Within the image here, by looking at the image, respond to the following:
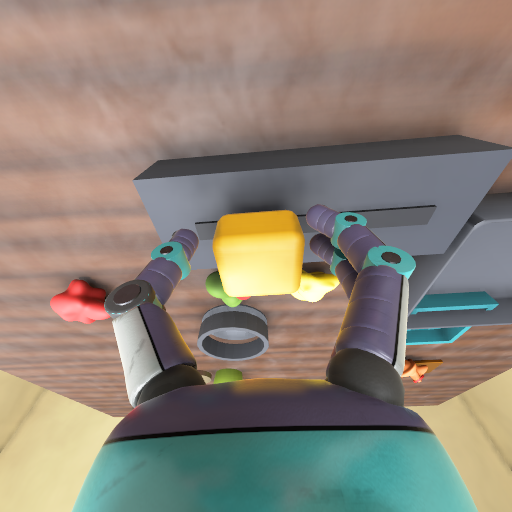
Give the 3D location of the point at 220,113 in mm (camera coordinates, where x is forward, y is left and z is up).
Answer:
(155, 28, 112)

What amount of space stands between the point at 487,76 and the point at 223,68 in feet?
0.628

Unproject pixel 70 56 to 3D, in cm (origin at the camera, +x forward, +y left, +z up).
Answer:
(13.4, 12.6, 13.5)

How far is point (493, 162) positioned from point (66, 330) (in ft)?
1.948

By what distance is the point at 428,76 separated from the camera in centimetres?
14.3

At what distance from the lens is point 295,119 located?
0.159 m

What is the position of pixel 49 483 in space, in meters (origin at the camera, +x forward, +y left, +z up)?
(1.825, 1.912, -2.106)

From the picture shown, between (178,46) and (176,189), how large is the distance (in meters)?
0.092

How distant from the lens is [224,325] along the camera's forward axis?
0.288 metres

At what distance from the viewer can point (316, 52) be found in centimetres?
13.4

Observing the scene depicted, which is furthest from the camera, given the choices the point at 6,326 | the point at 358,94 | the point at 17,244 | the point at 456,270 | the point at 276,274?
the point at 6,326

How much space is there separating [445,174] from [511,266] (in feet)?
0.832

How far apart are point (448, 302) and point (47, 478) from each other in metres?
3.397

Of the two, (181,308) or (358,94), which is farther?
(181,308)

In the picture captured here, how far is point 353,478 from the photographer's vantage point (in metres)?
0.027

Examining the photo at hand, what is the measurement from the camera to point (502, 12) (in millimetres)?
124

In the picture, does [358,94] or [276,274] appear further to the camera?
[358,94]

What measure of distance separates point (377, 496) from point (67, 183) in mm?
275

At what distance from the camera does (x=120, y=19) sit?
123 millimetres

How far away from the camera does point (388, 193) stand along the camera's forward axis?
0.485ft

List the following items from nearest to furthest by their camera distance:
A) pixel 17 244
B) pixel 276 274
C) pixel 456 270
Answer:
1. pixel 276 274
2. pixel 17 244
3. pixel 456 270

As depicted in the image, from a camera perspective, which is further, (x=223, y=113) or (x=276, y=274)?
(x=223, y=113)

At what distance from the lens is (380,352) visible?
0.046m
